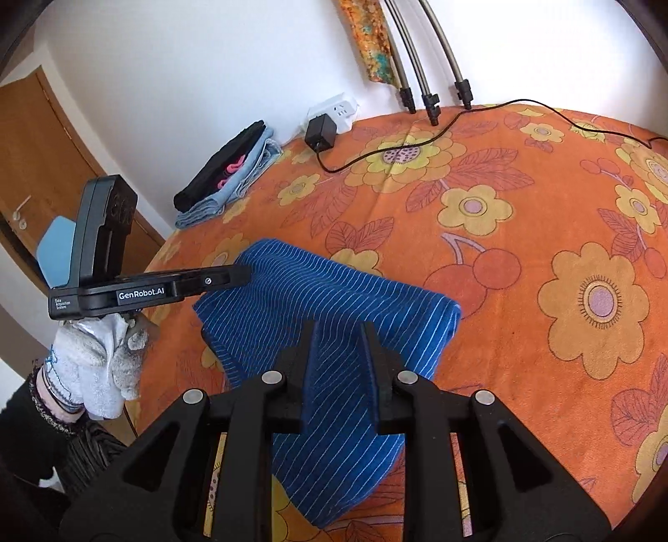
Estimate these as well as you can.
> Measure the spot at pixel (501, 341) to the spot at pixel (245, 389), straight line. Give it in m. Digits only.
0.141
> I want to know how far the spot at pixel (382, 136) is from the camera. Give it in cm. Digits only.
37.0
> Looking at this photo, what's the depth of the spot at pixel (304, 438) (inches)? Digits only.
4.1
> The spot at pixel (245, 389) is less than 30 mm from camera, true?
No.
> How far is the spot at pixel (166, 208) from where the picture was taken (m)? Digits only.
1.331
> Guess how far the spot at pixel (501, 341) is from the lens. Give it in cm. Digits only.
12.7
